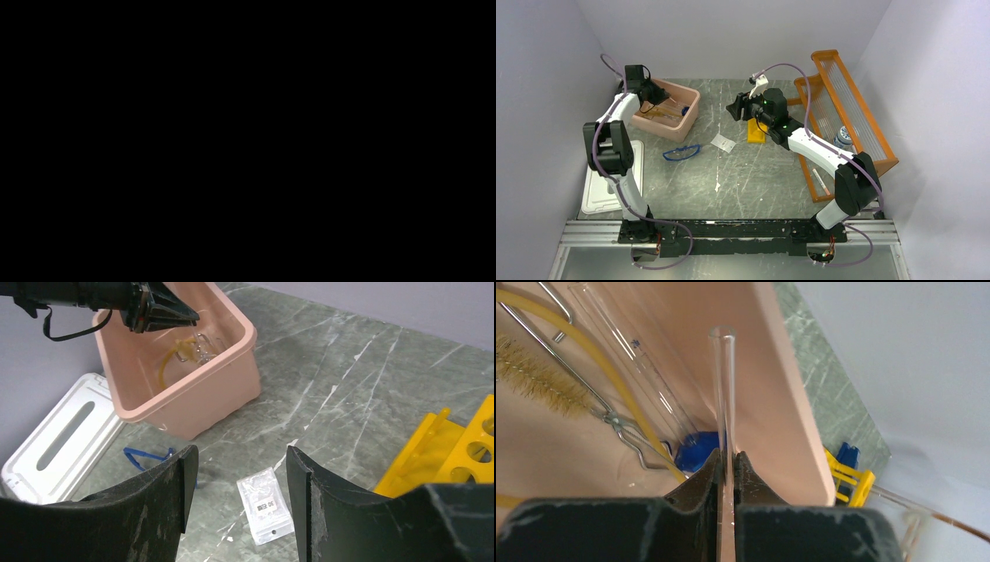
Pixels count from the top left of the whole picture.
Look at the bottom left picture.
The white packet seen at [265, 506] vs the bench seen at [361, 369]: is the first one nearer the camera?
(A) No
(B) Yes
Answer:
(B) Yes
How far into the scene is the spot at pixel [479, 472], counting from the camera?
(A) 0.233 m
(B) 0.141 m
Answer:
(A) 0.233 m
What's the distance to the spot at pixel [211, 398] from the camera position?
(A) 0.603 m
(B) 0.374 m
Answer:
(B) 0.374 m
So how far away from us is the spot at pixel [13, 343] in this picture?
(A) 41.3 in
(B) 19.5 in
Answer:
(B) 19.5 in
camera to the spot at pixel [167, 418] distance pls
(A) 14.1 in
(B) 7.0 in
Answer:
(A) 14.1 in
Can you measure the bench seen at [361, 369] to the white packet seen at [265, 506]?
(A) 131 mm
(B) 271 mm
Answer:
(B) 271 mm
